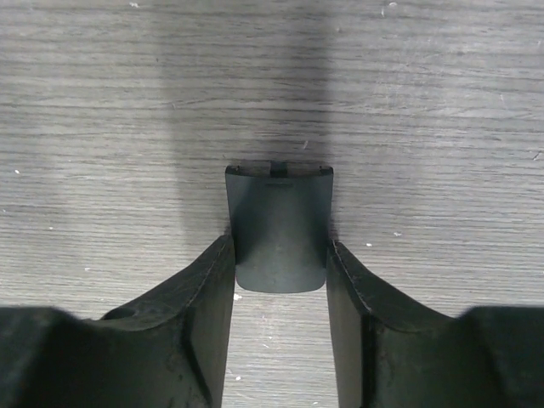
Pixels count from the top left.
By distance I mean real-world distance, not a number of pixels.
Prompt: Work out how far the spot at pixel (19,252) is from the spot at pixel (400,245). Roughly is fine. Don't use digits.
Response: sixteen centimetres

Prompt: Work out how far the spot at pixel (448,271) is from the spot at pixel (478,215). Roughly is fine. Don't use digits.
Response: three centimetres

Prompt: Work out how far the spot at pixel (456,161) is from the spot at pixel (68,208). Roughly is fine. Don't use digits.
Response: fifteen centimetres

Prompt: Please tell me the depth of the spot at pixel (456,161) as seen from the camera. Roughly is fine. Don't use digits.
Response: thirteen centimetres

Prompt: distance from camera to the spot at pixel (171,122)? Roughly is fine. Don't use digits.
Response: thirteen centimetres

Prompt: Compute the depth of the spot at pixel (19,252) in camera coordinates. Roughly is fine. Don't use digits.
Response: sixteen centimetres

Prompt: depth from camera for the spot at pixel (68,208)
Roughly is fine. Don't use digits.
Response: fifteen centimetres

